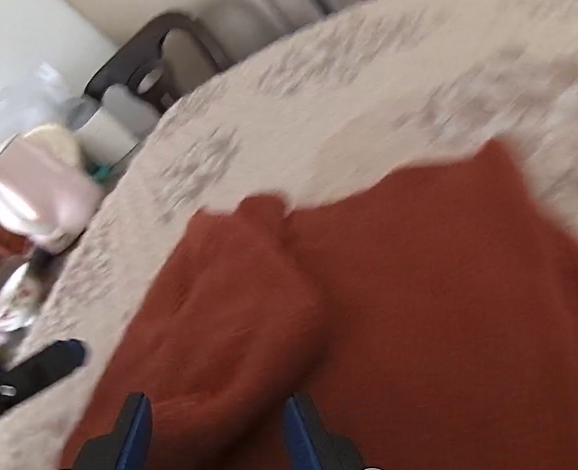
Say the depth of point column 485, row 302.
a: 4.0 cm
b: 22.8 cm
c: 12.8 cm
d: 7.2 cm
c: 12.8 cm
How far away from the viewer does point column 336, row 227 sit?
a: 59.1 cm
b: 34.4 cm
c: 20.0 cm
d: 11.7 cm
c: 20.0 cm
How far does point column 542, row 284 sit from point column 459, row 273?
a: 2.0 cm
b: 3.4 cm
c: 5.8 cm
b: 3.4 cm
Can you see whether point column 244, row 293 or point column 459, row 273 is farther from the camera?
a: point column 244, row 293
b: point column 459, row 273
a: point column 244, row 293
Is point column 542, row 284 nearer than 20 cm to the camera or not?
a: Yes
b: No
a: Yes
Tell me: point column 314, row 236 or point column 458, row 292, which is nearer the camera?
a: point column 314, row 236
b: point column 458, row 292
b: point column 458, row 292
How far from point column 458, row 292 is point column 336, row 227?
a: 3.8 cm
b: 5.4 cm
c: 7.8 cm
c: 7.8 cm
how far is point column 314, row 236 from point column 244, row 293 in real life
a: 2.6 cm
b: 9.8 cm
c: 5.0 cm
c: 5.0 cm
